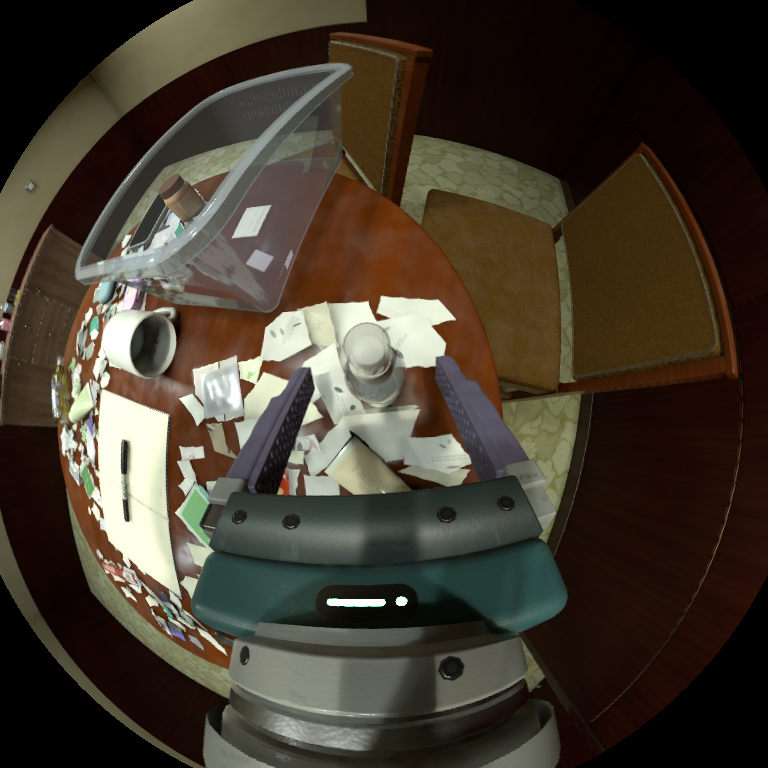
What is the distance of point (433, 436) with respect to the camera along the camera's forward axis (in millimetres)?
232

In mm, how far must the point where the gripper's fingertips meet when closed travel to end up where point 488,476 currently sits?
105

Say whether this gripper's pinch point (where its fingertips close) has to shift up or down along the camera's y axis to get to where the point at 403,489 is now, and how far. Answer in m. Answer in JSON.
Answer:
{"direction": "down", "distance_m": 0.098}

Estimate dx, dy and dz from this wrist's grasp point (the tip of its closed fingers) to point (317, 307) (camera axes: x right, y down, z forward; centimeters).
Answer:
(-5.8, -6.7, 7.2)

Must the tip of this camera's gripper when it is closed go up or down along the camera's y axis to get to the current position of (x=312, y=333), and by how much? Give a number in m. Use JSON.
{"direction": "up", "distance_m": 0.042}

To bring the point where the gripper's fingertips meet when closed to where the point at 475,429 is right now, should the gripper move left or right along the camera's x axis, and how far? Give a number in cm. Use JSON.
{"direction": "right", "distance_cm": 4.3}

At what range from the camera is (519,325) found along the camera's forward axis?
1.759 feet

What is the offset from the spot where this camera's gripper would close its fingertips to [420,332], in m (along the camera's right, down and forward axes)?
(0.041, -0.042, 0.073)

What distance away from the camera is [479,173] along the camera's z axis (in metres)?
1.146

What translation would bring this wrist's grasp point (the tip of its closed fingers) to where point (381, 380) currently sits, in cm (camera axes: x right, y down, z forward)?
(0.6, 0.6, -4.9)

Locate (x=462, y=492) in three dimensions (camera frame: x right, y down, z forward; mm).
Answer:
(20, 27, 59)

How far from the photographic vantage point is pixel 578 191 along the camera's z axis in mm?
972

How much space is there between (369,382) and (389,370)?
11 mm

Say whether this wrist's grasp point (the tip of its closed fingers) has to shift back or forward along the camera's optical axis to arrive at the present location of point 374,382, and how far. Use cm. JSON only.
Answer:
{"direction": "back", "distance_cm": 5.0}

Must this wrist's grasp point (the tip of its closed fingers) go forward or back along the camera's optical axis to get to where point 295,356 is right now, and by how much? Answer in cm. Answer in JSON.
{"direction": "forward", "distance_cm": 7.5}

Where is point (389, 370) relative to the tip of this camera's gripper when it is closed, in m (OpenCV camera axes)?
(0.009, 0.001, -0.052)

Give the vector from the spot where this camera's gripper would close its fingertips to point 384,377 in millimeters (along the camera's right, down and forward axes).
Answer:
(7, 4, -52)

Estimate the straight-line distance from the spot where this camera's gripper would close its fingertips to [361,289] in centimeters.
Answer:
12.2
